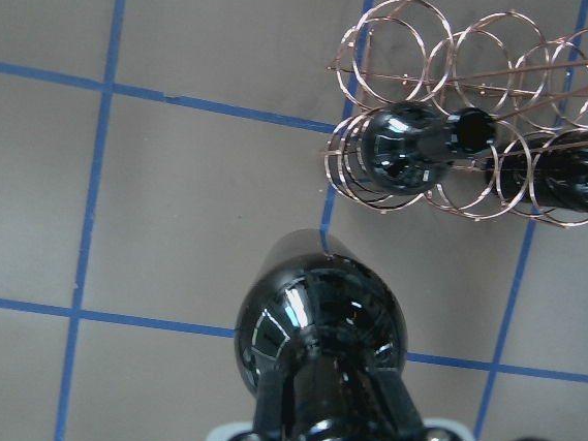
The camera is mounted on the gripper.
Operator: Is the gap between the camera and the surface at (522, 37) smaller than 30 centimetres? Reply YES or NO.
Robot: NO
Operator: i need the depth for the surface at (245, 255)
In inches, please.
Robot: 20.3 inches
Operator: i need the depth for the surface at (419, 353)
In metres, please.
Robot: 0.557 metres
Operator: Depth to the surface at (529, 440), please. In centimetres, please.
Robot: 10.7 centimetres
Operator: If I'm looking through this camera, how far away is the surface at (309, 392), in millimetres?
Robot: 128 millimetres
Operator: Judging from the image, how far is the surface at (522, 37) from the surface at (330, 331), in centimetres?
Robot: 47.9 centimetres
